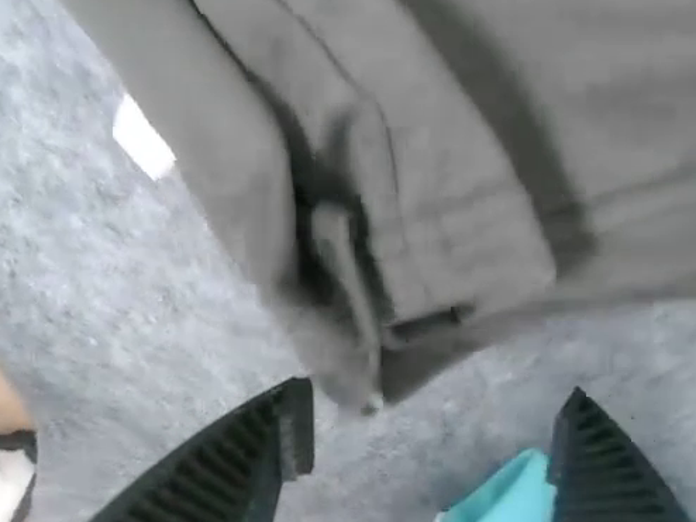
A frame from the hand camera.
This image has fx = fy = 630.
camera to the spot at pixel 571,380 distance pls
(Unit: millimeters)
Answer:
~200 millimeters
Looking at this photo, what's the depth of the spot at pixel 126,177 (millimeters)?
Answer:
~189 millimeters
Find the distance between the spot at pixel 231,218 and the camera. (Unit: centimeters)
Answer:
~18.7 centimeters
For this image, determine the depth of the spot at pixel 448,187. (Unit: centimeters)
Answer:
~17.4 centimeters
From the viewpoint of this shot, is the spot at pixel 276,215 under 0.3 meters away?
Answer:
Yes
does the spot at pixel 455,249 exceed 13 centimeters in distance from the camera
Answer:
Yes
